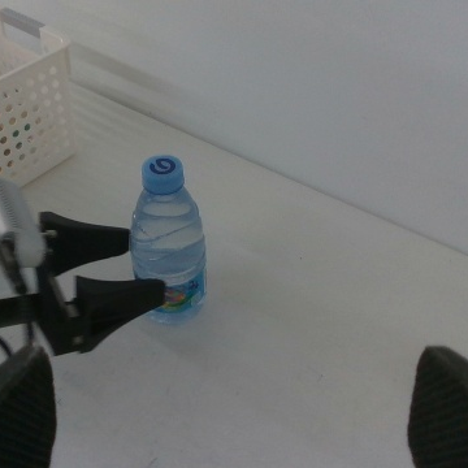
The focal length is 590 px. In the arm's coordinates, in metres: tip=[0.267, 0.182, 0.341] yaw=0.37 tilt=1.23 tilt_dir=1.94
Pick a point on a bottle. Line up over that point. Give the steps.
Bottle: pixel (168, 234)
Spot straight below the gripper: below the image
Error right in the image: about -0.033 m
Error up in the image: about 0.288 m
Image right, in the arm's axes = (cos(yaw), sin(yaw)) = (cos(0.37), sin(0.37)) = (0.932, 0.362)
Image up, in the arm's axes = (-sin(yaw), cos(yaw)) = (-0.362, 0.932)
Move = error right * image right + error up * image up = -0.033 * (0.932, 0.362) + 0.288 * (-0.362, 0.932) = (-0.135, 0.256) m
Target = tip + move = (0.267, 0.182) + (-0.135, 0.256) = (0.132, 0.438) m
Length of the move = sqrt((-0.135)^2 + 0.256^2) = 0.289 m
Lined up before moving (within 0.02 m)? 0.289 >= 0.02, so no
